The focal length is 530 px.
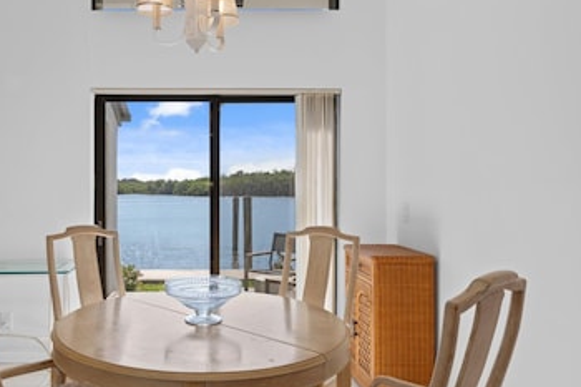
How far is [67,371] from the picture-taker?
1578 millimetres

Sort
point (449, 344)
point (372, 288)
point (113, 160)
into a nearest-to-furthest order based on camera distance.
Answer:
point (449, 344) → point (372, 288) → point (113, 160)

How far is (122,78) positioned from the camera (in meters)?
3.74

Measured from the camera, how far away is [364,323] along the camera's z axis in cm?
333

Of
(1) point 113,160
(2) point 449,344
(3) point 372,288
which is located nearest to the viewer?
(2) point 449,344

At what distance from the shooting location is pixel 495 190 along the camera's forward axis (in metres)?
2.68

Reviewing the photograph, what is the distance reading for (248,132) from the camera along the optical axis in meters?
4.15

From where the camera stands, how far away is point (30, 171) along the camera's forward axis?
3.64 metres

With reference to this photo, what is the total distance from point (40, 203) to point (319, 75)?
226 centimetres

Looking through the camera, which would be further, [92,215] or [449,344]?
[92,215]

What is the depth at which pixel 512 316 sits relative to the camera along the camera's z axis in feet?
4.76

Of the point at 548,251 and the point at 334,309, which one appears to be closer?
the point at 548,251

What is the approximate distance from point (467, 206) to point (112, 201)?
2516 millimetres

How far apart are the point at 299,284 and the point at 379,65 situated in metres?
1.76

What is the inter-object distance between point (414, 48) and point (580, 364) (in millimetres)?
2125

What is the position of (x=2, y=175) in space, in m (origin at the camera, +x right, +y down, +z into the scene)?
(-2.11, -0.13, 3.60)

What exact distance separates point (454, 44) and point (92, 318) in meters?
2.34

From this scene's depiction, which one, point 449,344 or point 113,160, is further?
point 113,160

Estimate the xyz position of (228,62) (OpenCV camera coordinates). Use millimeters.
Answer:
(-470, -969, 3872)

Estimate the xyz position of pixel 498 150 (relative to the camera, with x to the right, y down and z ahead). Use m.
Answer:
(0.93, -0.20, 2.65)

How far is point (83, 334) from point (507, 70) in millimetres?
2123

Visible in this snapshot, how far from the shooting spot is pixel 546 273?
233 centimetres

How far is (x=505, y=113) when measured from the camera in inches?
102
